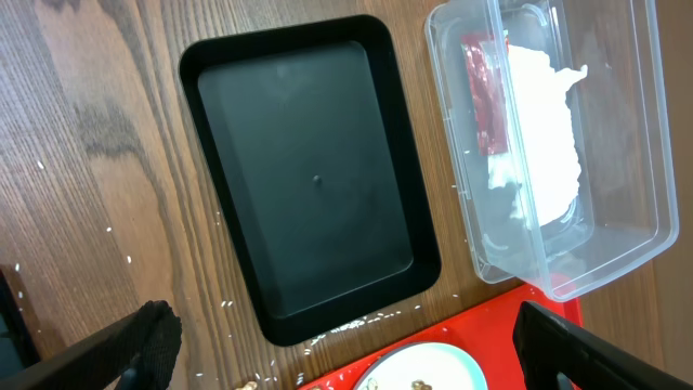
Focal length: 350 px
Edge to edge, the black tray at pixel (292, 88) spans 19.5 centimeters.
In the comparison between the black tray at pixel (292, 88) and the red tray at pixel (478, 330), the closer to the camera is the black tray.
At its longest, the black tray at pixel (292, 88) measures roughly 28.2 centimeters.
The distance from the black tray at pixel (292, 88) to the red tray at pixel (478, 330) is 35.3 centimeters.
